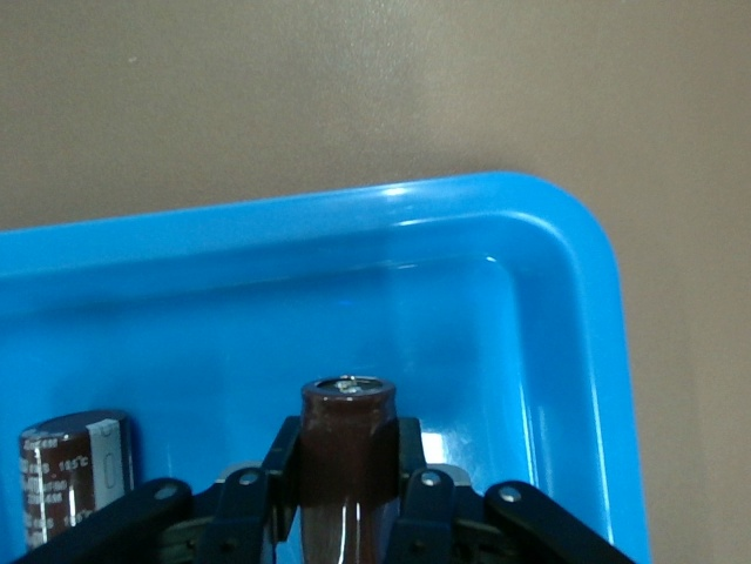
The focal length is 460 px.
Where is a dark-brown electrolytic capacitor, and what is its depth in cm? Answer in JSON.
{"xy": [343, 410], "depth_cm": 12.5}
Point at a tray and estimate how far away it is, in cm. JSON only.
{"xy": [588, 304], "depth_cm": 13.9}
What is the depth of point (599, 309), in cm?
13.9
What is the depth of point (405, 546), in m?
0.09
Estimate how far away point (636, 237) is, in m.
0.17
